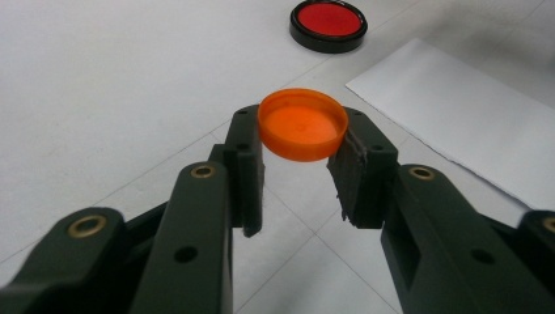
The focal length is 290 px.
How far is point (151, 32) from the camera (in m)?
0.245
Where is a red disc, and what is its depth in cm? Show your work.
Pixel: (329, 18)
Edges: (299, 19), (359, 19)
Apparent size = 359 - 299 = 60 px
Actual size ≈ 5.5 cm
Distance from the camera = focal length · actual size / apparent size = 290 · 5.5 / 60 = 26.6 cm
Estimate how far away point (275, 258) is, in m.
0.143
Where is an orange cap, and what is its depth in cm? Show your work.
Pixel: (303, 121)
Edges: (259, 124), (347, 124)
Apparent size = 347 - 259 = 88 px
Actual size ≈ 3.1 cm
Distance from the camera = focal length · actual size / apparent size = 290 · 3.1 / 88 = 10.2 cm
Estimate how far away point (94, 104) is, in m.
0.193
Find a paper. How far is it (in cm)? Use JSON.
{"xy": [478, 121], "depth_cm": 20.7}
